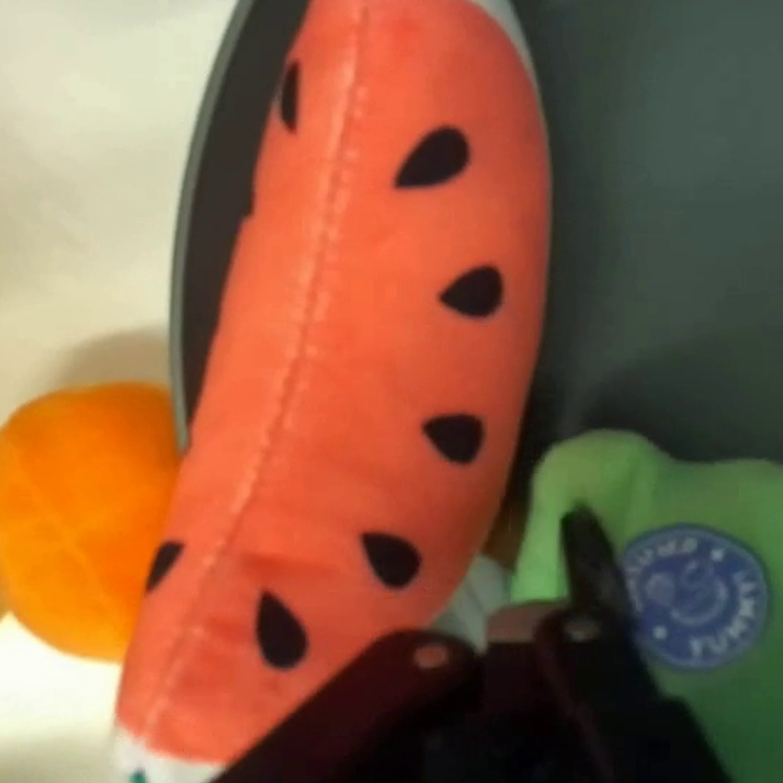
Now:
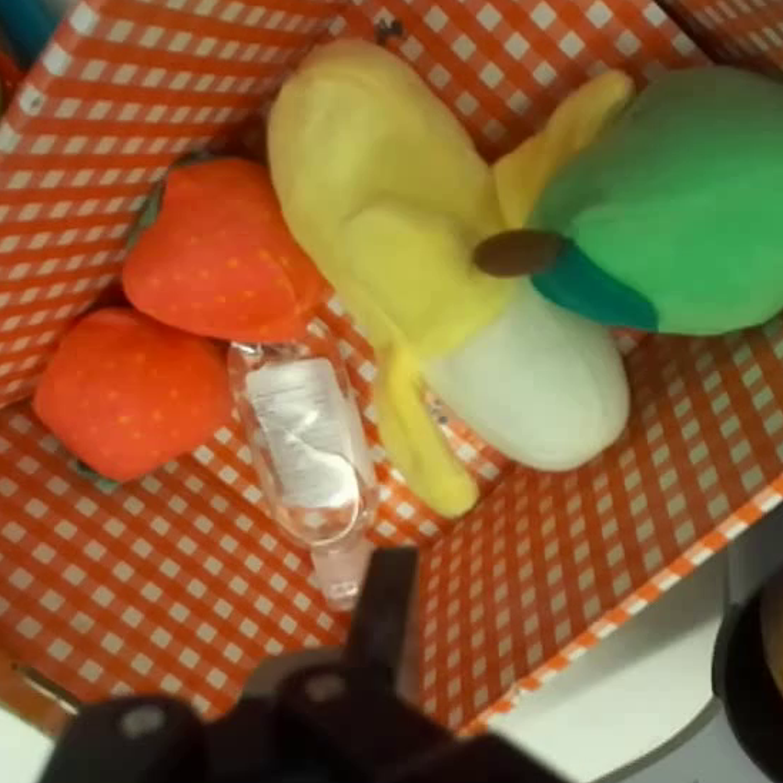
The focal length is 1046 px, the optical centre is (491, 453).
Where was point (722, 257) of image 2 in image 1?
out of view
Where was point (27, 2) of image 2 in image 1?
out of view
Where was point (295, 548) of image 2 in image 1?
out of view
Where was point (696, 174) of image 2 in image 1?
out of view
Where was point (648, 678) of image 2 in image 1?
out of view
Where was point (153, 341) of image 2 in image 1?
out of view
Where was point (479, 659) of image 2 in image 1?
out of view
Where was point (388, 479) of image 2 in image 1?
out of view
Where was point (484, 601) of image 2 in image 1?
out of view
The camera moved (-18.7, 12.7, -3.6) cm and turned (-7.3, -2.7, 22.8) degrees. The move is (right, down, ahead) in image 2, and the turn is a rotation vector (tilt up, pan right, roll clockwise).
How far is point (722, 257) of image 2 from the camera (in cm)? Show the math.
Match in image 1: out of view, so can't triangulate
Depth by eye ≈ 23.7 cm
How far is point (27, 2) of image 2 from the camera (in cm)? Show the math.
Match in image 1: out of view, so can't triangulate
Depth by eye ≈ 29.0 cm
